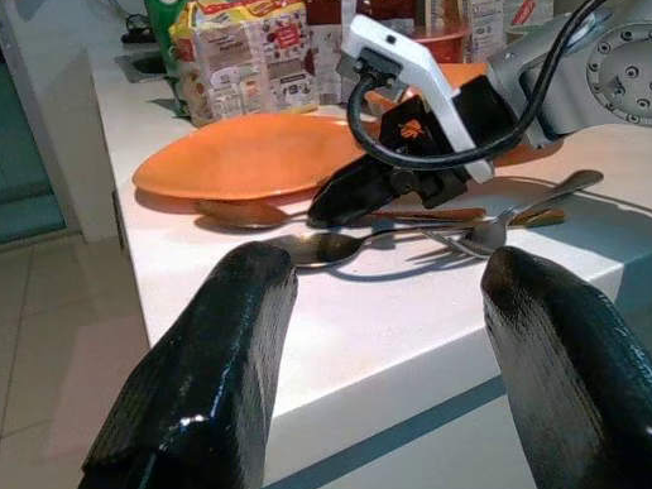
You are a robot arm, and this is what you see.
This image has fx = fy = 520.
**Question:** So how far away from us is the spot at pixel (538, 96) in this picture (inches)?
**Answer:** 9.6

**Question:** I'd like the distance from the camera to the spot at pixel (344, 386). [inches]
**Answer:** 8.8

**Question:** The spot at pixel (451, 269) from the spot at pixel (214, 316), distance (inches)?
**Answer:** 9.2

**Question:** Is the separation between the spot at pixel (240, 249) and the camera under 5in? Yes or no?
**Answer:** Yes.

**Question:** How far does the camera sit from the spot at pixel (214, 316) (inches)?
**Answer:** 2.8

